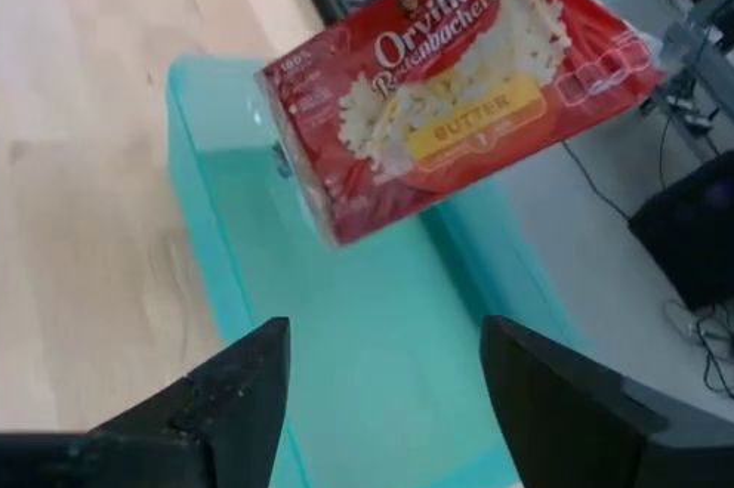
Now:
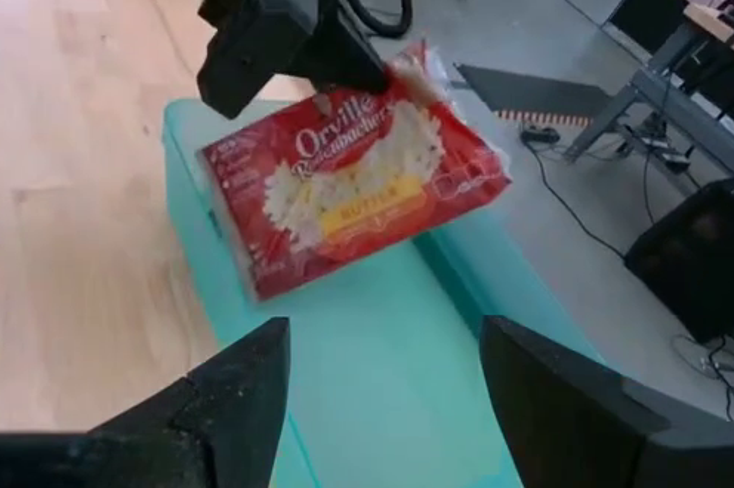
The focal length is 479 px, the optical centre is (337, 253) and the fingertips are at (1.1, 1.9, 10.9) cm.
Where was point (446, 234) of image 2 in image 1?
[455, 214]
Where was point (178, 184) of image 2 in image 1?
[179, 145]
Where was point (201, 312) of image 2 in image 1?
[200, 286]
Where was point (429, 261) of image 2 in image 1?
[435, 239]
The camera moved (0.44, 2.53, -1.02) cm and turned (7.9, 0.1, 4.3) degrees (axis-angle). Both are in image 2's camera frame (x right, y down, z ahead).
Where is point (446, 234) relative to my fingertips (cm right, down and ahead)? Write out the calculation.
Match in image 1: (455, 214)
Lens distortion: small
Without the rotation = (455, 214) rotated by (-7.9, -0.1, -4.3) degrees = (453, 271)
Parallax in y = 271 - 234 = 37 px
Pixels from centre = 271 - 253 = 18 px
Depth = (focal length * move down - pixels from centre * move ahead) / parallax = (479 * 2.53 - 18 * (-1.02)) / 37 = (1211.87 - (-18.36)) / 37 = 1230.23 / 37 = 33.2 cm
Right of the camera = (x - centre x) * depth / focal length = (446 - 337) * 33.2 / 479 = 7.6 cm
Down from the camera = (y - centre y) * depth / focal length = (234 - 253) * 33.2 / 479 = -1.3 cm
Offset = (right, down, depth) - fingertips = (7.6, -1.3, 33.2) - (1.1, 1.9, 10.9) = (6.5, -3.2, 22.3) cm
Would the fingertips close on that exact spot? no
